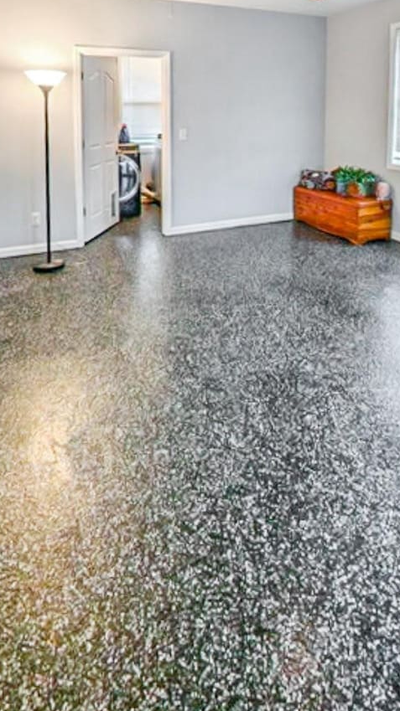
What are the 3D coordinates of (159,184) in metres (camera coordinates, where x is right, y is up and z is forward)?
(-0.60, 2.55, 9.12)

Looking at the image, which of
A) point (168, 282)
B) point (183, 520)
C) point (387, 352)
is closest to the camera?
point (183, 520)

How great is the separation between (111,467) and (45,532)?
0.44m

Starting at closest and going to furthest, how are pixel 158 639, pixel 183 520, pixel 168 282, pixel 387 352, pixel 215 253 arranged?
pixel 158 639
pixel 183 520
pixel 387 352
pixel 168 282
pixel 215 253

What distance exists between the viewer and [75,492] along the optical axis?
7.64 ft

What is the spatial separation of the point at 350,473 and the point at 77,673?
4.13 ft

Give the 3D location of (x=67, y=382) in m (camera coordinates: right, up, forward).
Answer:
(-0.69, -0.14, 3.28)

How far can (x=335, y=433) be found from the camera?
2.72 m

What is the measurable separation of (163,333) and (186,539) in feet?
6.70

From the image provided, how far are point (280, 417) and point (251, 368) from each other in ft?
1.86

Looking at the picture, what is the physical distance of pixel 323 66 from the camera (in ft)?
23.2

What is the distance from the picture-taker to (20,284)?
16.6 feet

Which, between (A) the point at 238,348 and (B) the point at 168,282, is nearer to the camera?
(A) the point at 238,348

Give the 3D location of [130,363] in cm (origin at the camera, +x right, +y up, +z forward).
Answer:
(-39, -4, 351)

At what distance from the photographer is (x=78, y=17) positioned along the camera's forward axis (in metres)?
5.65

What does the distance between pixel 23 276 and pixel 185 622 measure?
13.4ft

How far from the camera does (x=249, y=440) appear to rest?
105 inches

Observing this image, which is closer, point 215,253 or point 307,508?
point 307,508

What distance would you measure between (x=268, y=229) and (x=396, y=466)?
16.1 feet

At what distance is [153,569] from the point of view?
6.31 feet

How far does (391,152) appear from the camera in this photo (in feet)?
20.5

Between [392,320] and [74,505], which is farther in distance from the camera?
[392,320]

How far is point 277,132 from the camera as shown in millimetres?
7062
